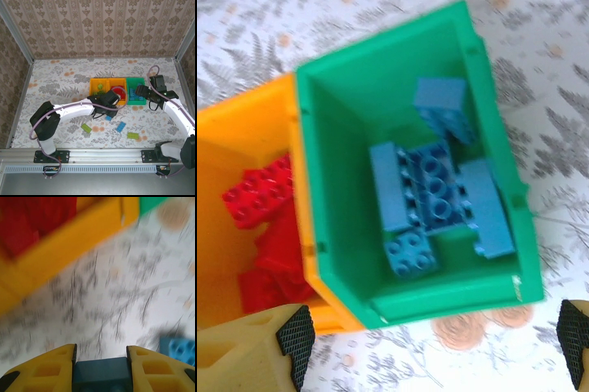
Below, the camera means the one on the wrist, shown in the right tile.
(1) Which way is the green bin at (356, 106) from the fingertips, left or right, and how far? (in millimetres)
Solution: Left: 60 mm.
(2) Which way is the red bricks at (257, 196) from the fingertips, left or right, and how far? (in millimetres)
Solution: Left: 132 mm.
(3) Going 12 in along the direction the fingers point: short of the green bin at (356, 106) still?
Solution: No.
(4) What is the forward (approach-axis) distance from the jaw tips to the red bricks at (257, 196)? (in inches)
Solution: 5.9 in.
